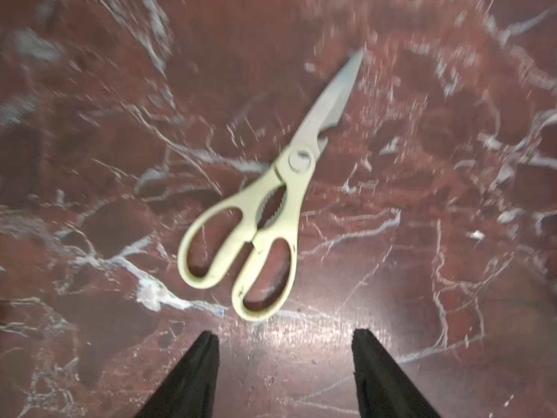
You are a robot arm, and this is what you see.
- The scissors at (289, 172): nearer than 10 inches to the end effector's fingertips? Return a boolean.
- True
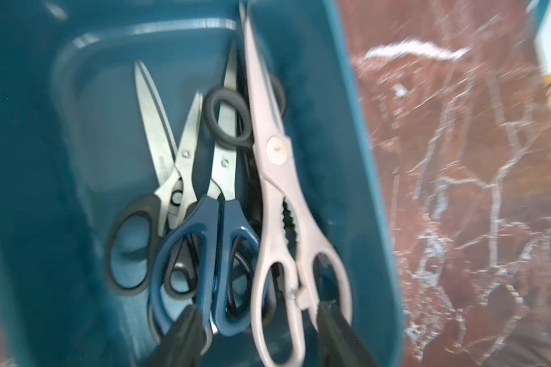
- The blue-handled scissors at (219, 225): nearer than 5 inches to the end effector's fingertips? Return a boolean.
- True
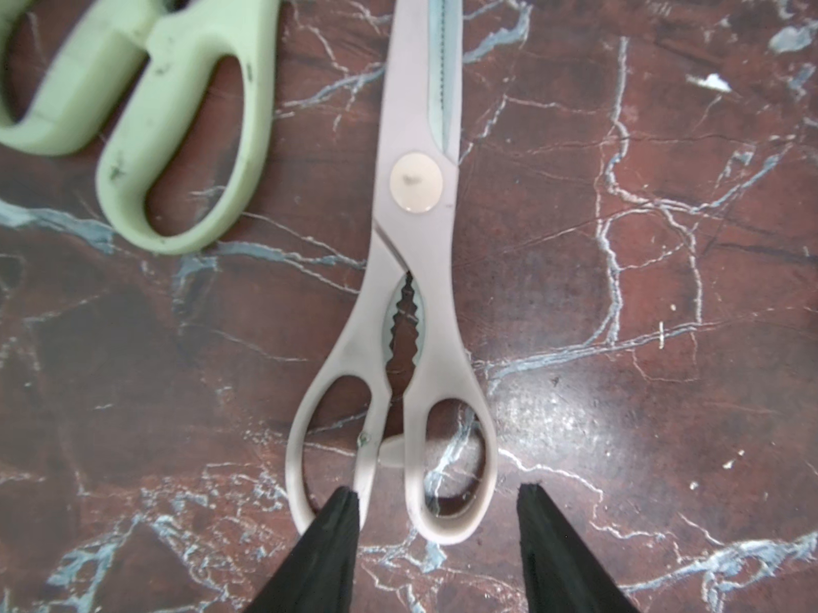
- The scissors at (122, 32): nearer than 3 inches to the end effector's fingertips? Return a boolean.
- False
